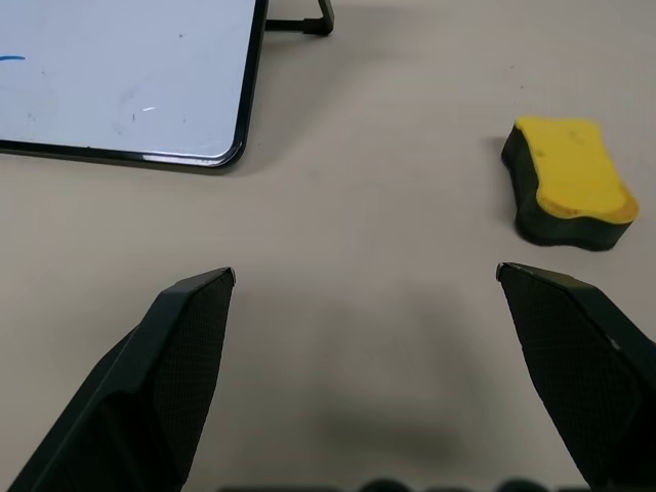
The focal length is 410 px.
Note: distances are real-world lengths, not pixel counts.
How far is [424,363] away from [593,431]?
6.7cm

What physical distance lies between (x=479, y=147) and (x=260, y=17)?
12.6cm

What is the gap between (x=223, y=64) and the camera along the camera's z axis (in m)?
0.199

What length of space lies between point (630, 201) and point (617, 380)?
121 mm

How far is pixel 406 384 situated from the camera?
0.130 meters

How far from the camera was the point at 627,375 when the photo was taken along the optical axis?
0.061m

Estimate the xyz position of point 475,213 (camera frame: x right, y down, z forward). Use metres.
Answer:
(0.066, -0.014, 0.174)

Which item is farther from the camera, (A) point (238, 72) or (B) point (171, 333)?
(A) point (238, 72)

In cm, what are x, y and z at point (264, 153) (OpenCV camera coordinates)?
(-2.8, -4.6, 19.9)

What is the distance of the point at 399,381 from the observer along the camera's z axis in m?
0.131

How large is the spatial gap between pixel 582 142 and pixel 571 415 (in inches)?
5.50

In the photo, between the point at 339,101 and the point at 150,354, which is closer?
the point at 150,354

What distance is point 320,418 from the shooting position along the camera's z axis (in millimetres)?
125

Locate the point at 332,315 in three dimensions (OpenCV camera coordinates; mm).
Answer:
(4, 25, 146)

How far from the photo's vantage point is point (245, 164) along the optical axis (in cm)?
19.6

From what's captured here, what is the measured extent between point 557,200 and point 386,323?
0.080 metres

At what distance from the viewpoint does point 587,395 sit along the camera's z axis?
0.226 ft

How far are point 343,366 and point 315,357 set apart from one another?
10 millimetres

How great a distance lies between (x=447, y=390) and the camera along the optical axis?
12.6 cm

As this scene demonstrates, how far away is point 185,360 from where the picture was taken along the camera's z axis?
7.1 centimetres

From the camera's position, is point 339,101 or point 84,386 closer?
point 84,386
